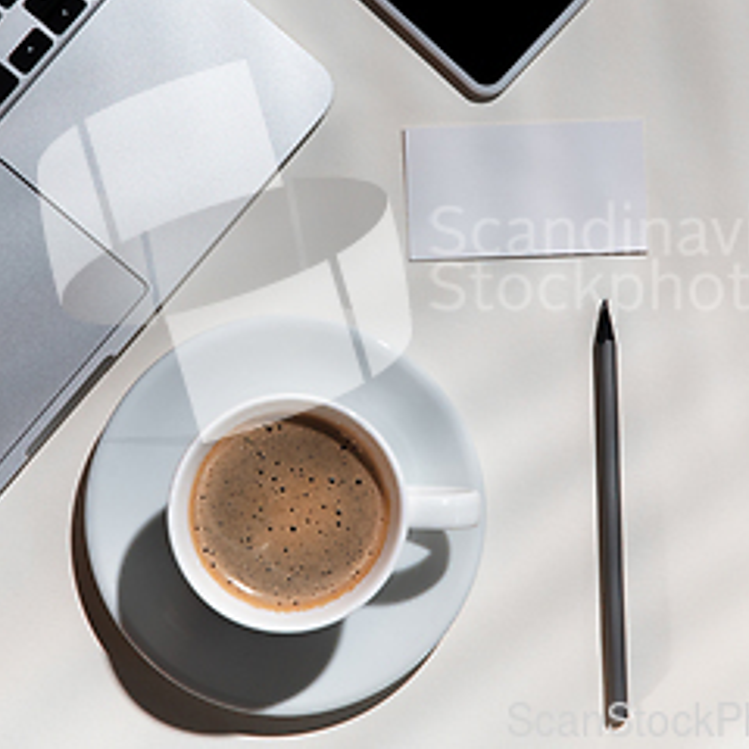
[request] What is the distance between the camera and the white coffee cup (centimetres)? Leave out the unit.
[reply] 52.5
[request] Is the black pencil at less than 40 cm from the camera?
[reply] No
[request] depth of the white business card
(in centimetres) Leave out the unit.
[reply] 57.3
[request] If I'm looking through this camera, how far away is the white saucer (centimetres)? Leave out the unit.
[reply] 55.2
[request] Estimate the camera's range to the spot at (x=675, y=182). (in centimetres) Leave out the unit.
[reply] 58.0
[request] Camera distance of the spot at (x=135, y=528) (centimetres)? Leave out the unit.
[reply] 55.3
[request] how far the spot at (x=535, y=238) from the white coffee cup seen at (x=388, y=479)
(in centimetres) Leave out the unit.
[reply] 11.2
